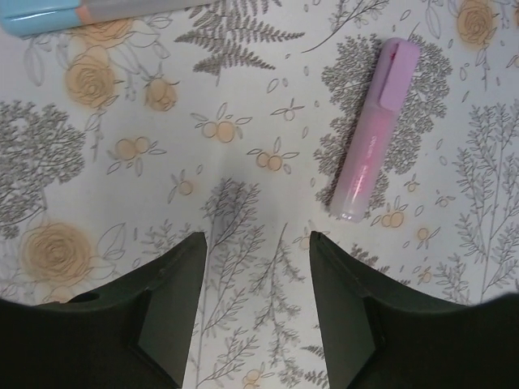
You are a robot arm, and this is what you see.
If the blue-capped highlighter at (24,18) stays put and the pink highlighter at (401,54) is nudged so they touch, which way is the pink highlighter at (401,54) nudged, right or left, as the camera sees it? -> left
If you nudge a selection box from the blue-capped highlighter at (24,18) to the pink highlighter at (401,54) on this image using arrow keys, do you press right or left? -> right
